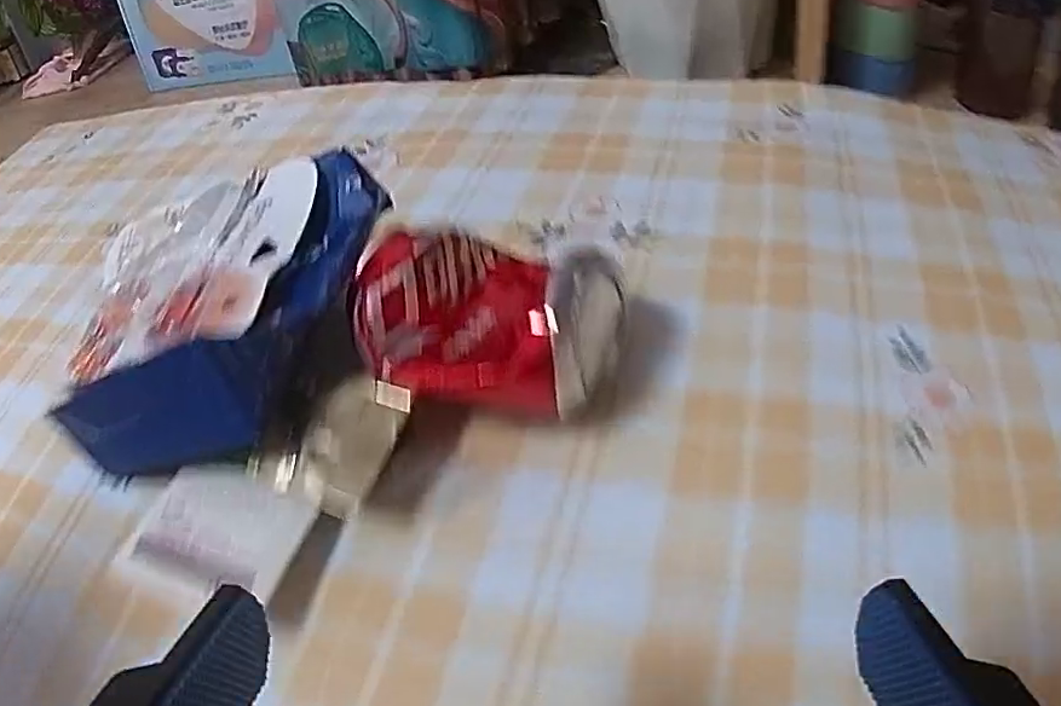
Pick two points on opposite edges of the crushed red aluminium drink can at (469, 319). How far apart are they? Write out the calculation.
Actual size ~ 10.0 cm
Edge pixels: (353, 304), (620, 340)
Size in pixels = sqrt((620 - 353)**2 + (340 - 304)**2) = 269 px
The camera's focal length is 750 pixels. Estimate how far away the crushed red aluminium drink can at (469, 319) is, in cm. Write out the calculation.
Depth = focal length * actual size / size in pixels = 750 * 10.0 / 269 = 27.9 cm
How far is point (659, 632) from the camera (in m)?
0.222
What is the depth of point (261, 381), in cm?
23.8
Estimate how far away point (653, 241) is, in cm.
36.1
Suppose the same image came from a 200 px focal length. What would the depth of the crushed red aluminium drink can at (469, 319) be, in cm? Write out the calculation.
Depth = focal length * actual size / size in pixels = 200 * 10.0 / 269 = 7.4 cm
